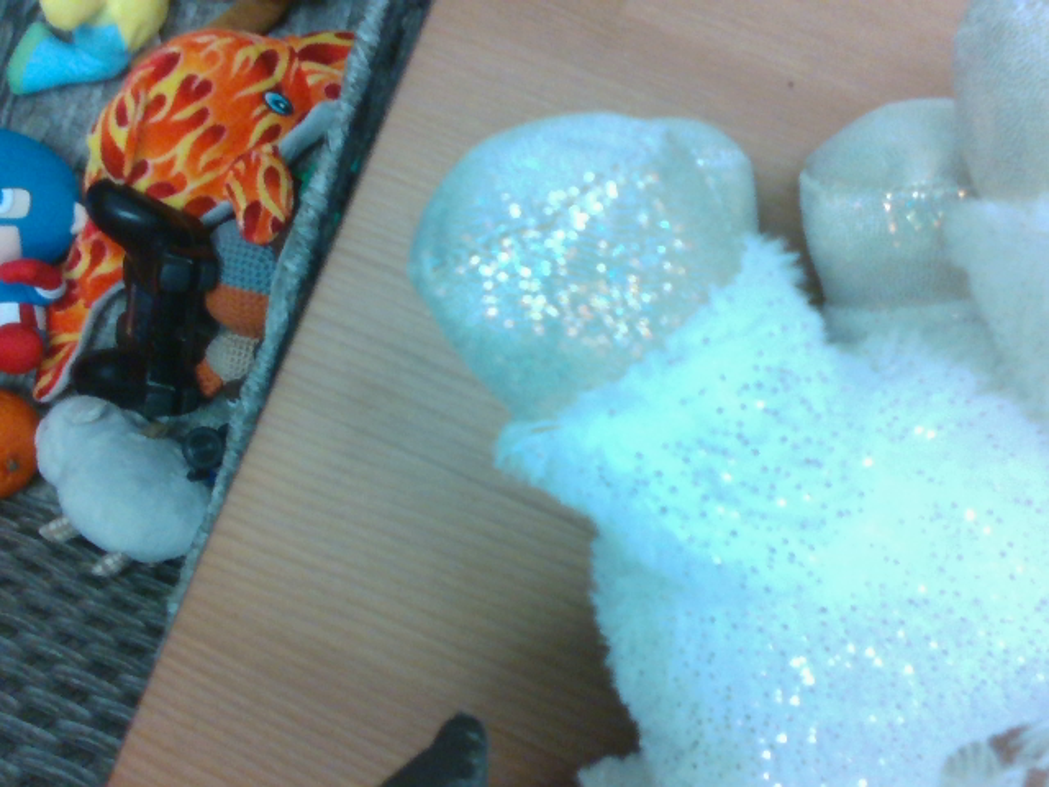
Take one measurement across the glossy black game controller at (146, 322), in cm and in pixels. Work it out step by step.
Actual size ≈ 13.3 cm
Edges: (140, 413), (156, 200)
Size in the image = sqrt((156 - 140)^2 + (413 - 200)^2) = 214 px
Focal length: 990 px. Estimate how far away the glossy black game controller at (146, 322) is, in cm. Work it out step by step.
Distance = focal length * actual size / size in the image = 990 * 13.3 / 214 = 61.5 cm
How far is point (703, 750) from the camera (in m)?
0.136
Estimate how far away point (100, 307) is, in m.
0.651
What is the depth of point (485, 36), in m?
0.188
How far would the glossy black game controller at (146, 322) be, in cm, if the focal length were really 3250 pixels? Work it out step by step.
Distance = focal length * actual size / size in the image = 3250 * 13.3 / 214 = 202.0 cm
